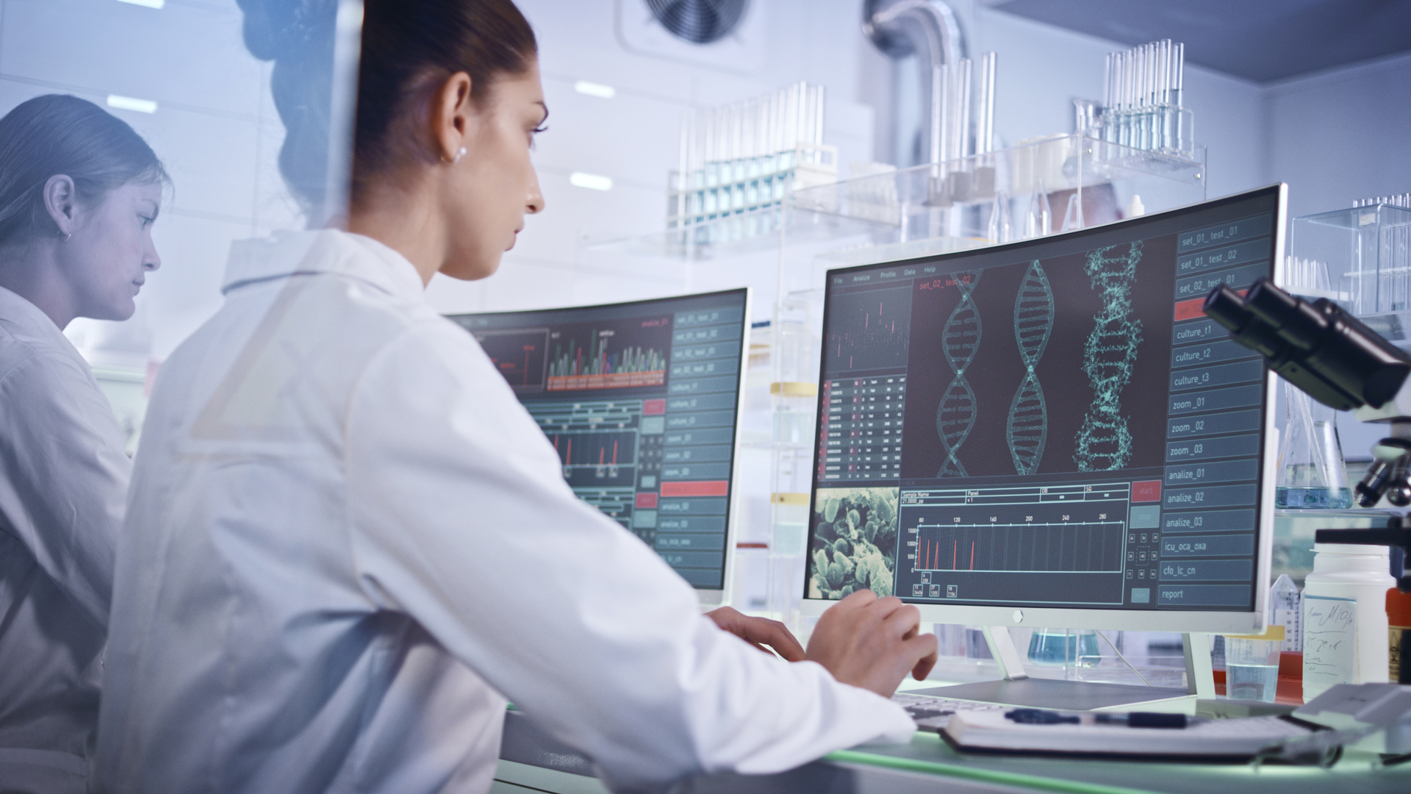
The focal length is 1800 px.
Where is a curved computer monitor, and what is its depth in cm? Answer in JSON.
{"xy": [1054, 431], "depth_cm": 164.1}
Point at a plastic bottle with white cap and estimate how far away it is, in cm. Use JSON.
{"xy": [1345, 616], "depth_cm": 157.6}
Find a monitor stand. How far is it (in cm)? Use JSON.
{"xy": [1079, 691], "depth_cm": 166.2}
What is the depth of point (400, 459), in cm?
121.3
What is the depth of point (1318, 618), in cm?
160.1
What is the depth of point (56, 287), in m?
1.383
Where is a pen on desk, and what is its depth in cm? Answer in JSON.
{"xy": [1102, 718], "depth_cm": 132.3}
